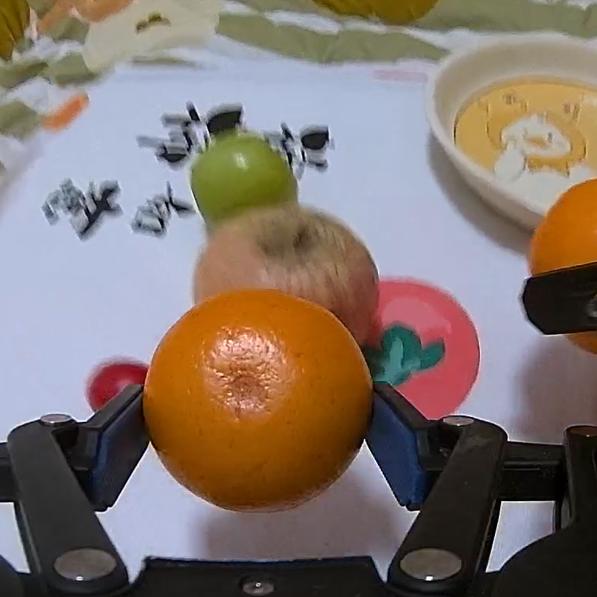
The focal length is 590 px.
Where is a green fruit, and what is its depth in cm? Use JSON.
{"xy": [237, 173], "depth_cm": 28.1}
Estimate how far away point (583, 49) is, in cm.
34.5
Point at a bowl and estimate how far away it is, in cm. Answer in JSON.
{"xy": [543, 116], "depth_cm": 33.7}
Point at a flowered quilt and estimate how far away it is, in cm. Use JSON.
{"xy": [11, 24], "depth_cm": 100.6}
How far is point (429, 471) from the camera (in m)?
0.10
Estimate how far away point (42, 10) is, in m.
1.05
